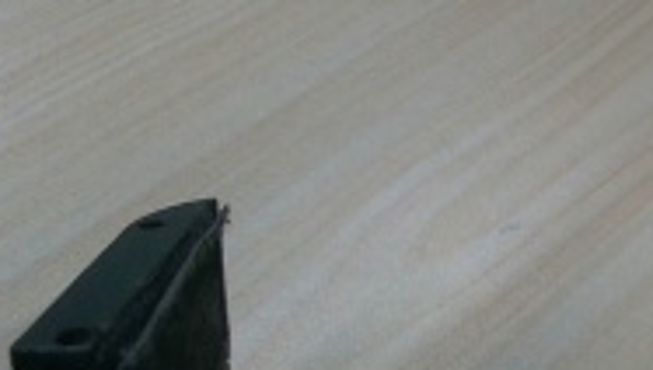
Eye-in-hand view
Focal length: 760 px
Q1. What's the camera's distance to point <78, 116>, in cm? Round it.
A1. 16 centimeters

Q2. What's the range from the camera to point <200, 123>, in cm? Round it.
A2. 16 centimeters

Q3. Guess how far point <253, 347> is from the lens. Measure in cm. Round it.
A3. 13 centimeters

